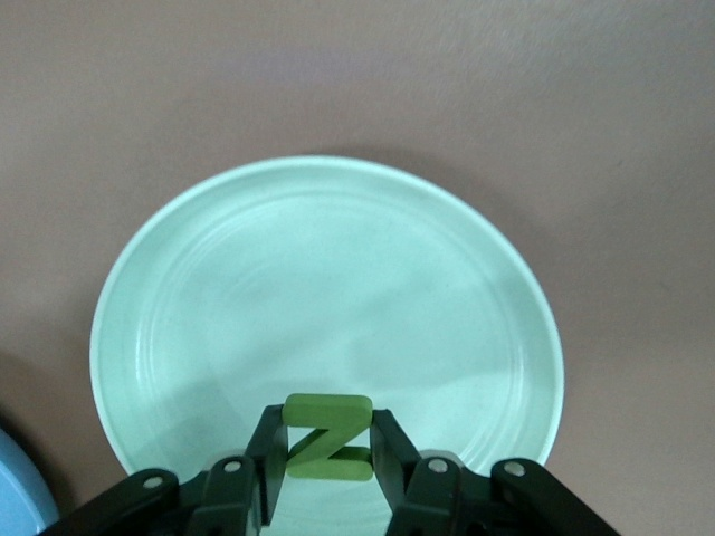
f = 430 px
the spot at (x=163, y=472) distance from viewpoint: 11.1 centimeters
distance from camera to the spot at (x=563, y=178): 18.1 centimeters
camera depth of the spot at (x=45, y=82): 18.3 centimeters
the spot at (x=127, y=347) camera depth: 19.3 centimeters
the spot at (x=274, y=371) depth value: 20.6 centimeters
